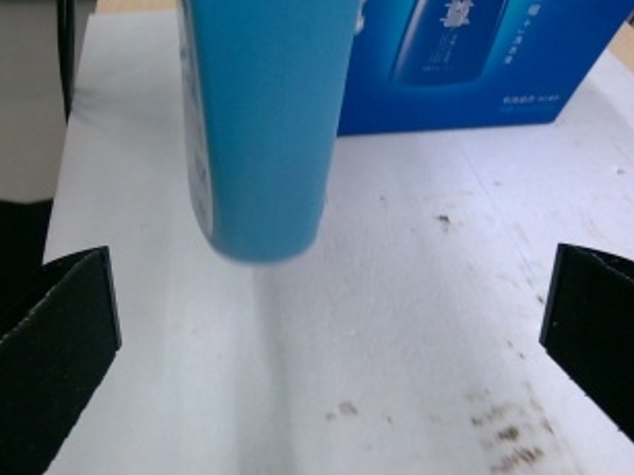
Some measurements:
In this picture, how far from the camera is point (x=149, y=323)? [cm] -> Its depth is about 24.5 cm.
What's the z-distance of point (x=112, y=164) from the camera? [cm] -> The depth is 31.1 cm.
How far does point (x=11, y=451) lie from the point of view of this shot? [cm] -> The camera is 5.9 cm from point (x=11, y=451).
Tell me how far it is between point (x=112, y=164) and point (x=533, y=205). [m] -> Around 0.300 m.
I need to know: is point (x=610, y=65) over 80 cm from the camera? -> No.
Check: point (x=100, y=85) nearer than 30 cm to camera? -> No.
